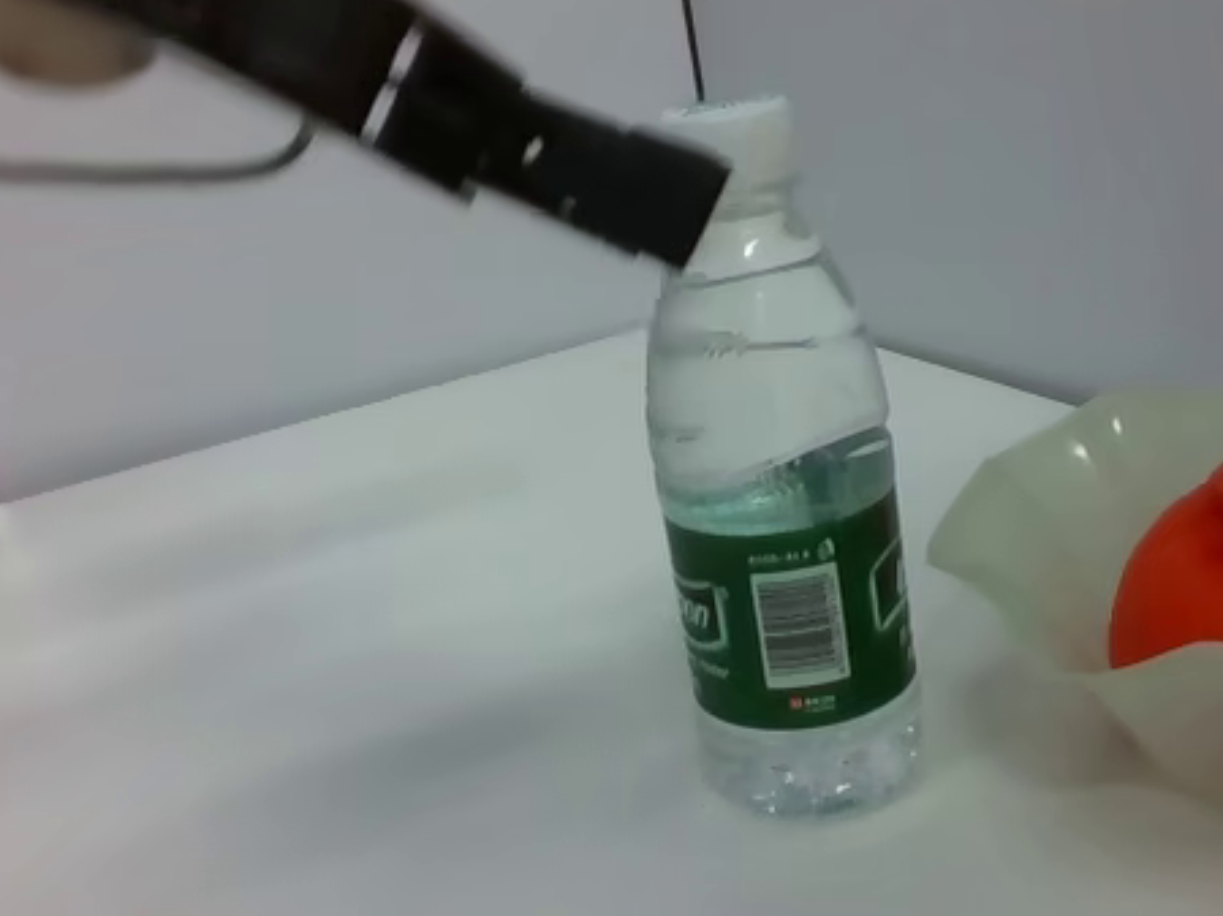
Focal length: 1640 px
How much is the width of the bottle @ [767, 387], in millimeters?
57 millimeters
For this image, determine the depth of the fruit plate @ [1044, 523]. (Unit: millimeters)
478 millimeters
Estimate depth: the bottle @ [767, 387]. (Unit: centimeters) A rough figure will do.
38 centimeters
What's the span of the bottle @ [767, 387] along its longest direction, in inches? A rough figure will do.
7 inches
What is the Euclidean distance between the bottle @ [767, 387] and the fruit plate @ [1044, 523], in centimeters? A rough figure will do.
13 centimeters
